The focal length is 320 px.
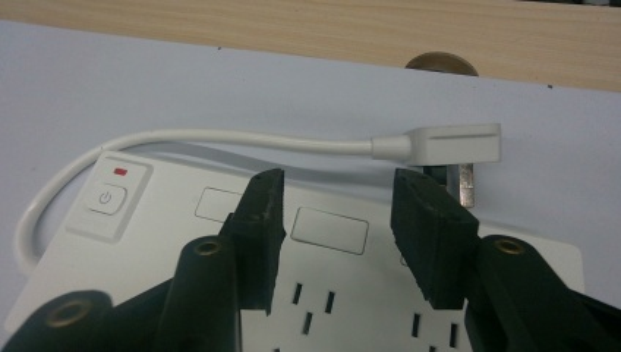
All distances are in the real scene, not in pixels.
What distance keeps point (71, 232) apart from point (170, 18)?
20.2 cm

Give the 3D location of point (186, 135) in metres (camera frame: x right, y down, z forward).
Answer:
(-0.066, -0.021, 0.169)

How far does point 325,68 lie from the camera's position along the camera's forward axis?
0.20m

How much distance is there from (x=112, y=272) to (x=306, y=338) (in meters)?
0.09

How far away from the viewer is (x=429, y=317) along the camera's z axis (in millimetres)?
111

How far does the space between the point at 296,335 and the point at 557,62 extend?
0.23 m

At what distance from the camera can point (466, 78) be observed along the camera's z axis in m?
0.18

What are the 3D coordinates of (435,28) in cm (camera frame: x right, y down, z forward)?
(9.1, -10.6, 22.9)

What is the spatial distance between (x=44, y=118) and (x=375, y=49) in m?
0.23

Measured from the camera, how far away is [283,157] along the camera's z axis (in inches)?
6.82

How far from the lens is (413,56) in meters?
0.22

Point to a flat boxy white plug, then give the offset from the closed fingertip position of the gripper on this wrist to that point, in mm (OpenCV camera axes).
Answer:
[450,144], offset (48, -19, 15)

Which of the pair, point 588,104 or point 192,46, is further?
point 192,46

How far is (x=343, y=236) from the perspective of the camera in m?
0.13

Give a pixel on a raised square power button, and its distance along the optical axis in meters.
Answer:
[107,198], 0.144 meters

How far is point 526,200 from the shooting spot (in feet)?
0.49

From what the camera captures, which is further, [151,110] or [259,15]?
[259,15]

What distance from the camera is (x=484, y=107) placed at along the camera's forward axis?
0.17m

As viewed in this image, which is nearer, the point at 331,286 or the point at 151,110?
the point at 331,286
